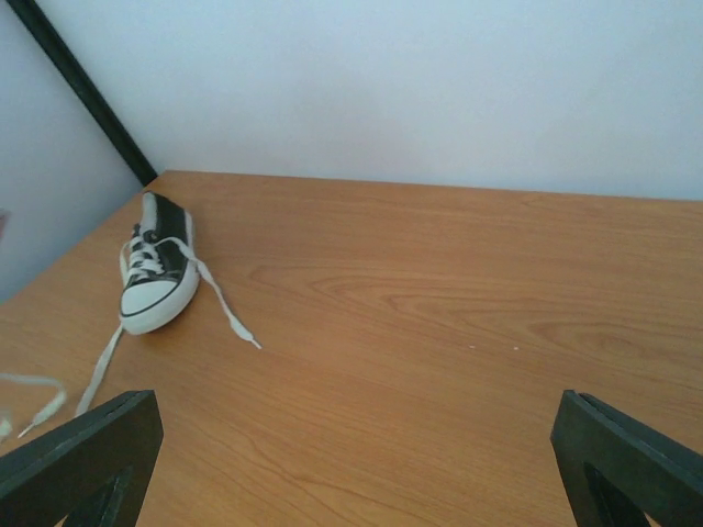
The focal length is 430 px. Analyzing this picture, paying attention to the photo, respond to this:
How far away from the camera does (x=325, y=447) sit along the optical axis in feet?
1.15

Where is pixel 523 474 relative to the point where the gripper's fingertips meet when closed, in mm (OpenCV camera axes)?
(117, 113, 199)

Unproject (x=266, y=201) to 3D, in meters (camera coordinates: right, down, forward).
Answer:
(-0.132, -0.094, 0.664)

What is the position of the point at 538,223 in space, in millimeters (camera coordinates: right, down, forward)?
(200, -42, 460)

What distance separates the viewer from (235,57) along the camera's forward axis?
57.7cm

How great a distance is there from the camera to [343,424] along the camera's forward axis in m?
0.36

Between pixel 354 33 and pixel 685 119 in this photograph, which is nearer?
pixel 685 119

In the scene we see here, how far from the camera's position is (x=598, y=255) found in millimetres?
406

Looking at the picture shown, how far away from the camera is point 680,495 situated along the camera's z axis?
0.06 metres

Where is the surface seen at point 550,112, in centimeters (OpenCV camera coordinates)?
(20.5, -15.5, 44.1)

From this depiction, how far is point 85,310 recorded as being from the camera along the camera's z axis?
59.6 centimetres

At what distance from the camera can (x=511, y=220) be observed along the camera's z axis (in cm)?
47.6

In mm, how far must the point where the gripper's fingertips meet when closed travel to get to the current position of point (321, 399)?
305

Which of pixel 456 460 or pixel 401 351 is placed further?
pixel 401 351

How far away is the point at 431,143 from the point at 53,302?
1.940 feet

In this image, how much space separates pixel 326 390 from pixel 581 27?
0.40 m

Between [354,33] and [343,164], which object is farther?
[343,164]

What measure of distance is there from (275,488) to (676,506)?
33.2cm

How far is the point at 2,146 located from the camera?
694 mm

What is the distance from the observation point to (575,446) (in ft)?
0.28

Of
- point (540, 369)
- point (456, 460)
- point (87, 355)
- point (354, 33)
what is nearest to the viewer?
point (456, 460)

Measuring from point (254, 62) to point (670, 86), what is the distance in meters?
0.47

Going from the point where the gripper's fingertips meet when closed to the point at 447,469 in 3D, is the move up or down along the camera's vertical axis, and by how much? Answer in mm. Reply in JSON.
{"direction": "down", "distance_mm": 117}

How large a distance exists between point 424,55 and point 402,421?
369 millimetres

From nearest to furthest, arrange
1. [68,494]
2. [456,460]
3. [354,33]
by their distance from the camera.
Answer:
[68,494]
[456,460]
[354,33]

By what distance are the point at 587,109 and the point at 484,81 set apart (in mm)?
104

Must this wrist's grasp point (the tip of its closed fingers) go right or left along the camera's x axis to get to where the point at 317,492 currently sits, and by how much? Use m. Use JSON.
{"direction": "left", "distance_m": 0.027}
